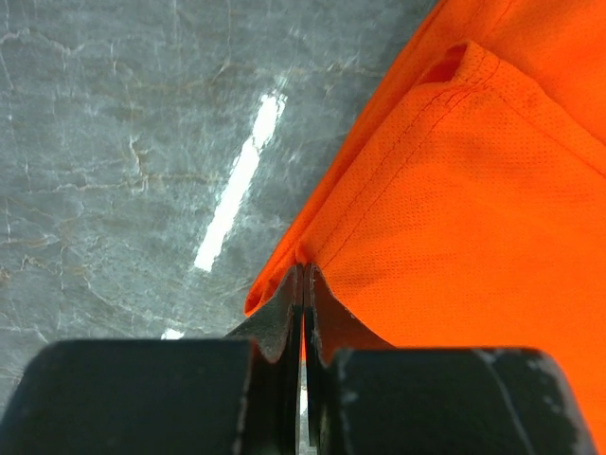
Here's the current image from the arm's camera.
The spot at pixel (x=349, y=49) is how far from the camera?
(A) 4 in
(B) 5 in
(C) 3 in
(B)
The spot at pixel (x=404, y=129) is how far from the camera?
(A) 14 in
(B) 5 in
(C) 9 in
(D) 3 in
(B)
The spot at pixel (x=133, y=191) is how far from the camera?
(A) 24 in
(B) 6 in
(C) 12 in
(B)
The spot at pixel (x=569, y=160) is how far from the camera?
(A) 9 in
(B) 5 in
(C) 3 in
(B)
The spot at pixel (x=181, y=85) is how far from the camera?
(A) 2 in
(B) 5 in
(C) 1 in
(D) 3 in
(B)
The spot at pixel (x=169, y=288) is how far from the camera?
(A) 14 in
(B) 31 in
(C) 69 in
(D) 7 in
(D)
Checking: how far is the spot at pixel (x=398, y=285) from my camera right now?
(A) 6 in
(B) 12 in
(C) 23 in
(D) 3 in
(A)
